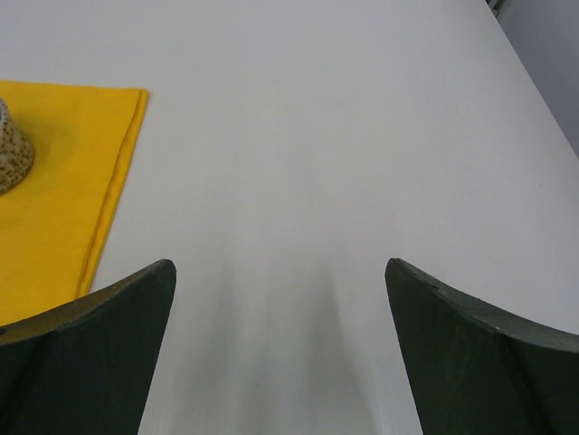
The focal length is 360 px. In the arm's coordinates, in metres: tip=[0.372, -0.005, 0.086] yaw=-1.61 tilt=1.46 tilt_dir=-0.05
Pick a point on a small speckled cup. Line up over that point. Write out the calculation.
Small speckled cup: at (16, 151)
Spot straight below the gripper: (276, 321)
Gap right in the picture ≈ -0.174 m
Gap up in the picture ≈ 0.101 m
Picture right, in the arm's axes = (cos(yaw), sin(yaw)) = (cos(-1.61), sin(-1.61)) = (-0.039, -0.999)
Picture up, in the arm's axes = (-sin(yaw), cos(yaw)) = (0.999, -0.039)
Move = gap right · picture right + gap up · picture up = -0.174 · (-0.039, -0.999) + 0.101 · (0.999, -0.039) = (0.108, 0.170) m
Target = tip + move = (0.372, -0.005) + (0.108, 0.170) = (0.480, 0.165) m
Distance to move = √(0.108² + 0.170²) = 0.201 m
Lined up to begin with (within 0.02 m)? 0.201 ≥ 0.02, so no
